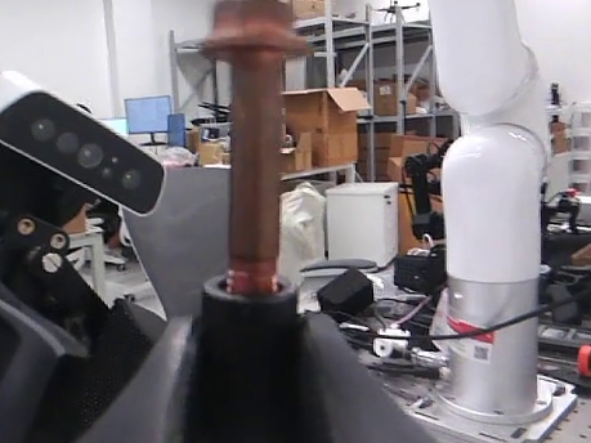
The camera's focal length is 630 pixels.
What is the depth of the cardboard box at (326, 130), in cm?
464.2
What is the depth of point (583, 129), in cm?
443.7
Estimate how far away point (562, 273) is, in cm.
103.2
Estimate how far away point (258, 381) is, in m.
0.10
